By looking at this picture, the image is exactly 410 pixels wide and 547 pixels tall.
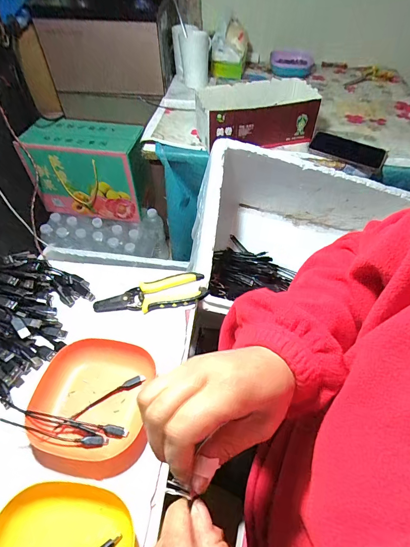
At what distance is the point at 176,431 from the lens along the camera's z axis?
0.621 ft

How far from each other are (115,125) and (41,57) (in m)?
0.231

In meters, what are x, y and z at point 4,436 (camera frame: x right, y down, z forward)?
(-0.237, 0.193, 0.380)

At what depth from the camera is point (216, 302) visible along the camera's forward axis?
0.541 meters

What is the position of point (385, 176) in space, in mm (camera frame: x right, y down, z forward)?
(390, -209, 696)

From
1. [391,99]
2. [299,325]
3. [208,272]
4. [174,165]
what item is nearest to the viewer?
[299,325]

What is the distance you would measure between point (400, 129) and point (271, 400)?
0.862m

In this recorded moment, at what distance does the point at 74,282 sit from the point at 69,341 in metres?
0.096

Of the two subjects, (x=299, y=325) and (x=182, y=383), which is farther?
(x=299, y=325)

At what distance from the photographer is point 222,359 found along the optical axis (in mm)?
220

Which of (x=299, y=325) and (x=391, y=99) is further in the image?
(x=391, y=99)

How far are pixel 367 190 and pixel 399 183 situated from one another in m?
0.080

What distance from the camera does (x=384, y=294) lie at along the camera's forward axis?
24.5 centimetres

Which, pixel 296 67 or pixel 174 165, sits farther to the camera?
pixel 296 67

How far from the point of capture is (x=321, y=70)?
1028 mm

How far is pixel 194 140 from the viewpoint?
771 millimetres

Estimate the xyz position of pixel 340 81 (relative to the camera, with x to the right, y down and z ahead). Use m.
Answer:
(0.418, -0.587, 1.007)

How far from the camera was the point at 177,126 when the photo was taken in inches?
32.61

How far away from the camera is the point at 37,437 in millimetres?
355

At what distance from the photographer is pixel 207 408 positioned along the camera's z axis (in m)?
0.194

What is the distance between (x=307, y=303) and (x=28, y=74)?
1034 millimetres

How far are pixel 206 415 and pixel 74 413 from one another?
0.275 meters

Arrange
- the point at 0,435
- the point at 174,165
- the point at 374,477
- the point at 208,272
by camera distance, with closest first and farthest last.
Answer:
the point at 374,477, the point at 0,435, the point at 208,272, the point at 174,165
